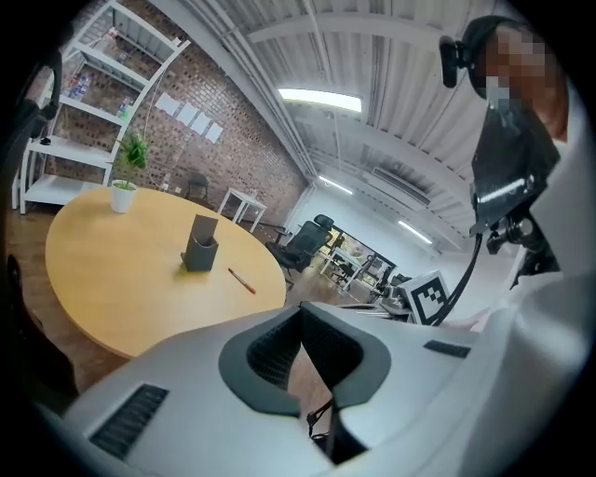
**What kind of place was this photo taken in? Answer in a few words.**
An indoor office or workshop

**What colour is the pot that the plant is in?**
The plant's pot is white.

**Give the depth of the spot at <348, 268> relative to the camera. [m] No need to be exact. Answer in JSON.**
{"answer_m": 3.5}

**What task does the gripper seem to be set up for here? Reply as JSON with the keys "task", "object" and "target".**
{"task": "put the pen in the holder", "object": "pen", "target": "holder"}

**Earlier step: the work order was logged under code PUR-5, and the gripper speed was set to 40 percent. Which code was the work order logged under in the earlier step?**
The work order was logged under code PUR-5.

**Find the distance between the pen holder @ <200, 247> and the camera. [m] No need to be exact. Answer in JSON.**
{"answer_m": 0.4}

